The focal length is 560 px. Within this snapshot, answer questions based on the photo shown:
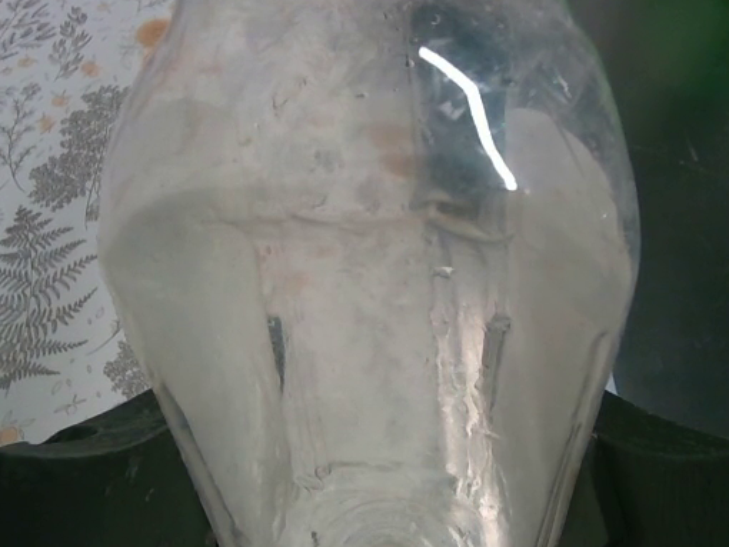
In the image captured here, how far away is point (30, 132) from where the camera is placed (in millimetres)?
508

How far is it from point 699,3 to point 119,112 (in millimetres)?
621

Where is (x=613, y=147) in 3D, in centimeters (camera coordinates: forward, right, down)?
(49.5, 22.5, -11.4)

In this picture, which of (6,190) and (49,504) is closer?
(49,504)

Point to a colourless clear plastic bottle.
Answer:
[370, 274]

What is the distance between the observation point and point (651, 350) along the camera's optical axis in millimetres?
412

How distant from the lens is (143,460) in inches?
2.66

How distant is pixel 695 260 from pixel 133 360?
0.45 m

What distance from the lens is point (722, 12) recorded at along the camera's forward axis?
0.59 m

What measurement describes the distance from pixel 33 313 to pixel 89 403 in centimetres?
8.9

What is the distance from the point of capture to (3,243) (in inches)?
17.83

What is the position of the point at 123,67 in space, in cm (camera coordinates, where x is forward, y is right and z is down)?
(54.6, -23.6, -20.2)

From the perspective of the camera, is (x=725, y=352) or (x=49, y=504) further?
(x=725, y=352)

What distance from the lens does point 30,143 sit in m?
0.50

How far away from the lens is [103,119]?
1.688ft

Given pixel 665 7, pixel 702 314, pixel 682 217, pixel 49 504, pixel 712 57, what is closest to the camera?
pixel 49 504

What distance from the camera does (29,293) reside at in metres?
0.43

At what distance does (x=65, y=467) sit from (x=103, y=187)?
47.2cm
